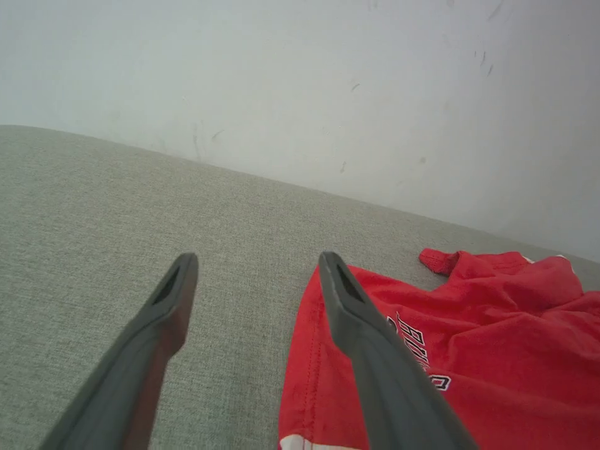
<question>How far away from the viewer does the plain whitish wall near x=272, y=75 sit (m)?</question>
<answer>The plain whitish wall near x=272, y=75 sits about 0.465 m away.</answer>
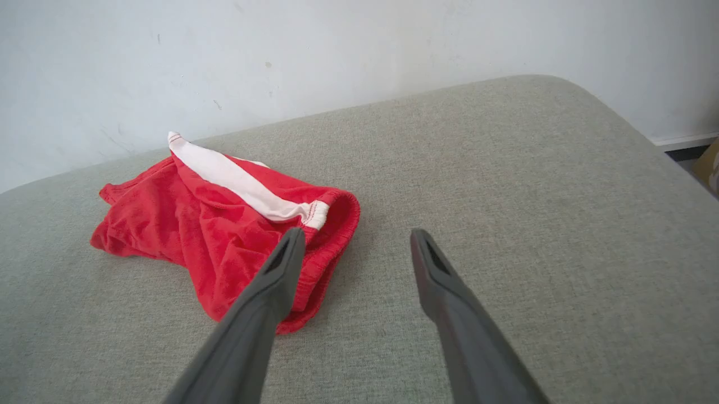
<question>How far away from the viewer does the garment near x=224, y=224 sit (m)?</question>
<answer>The garment near x=224, y=224 sits about 0.220 m away.</answer>
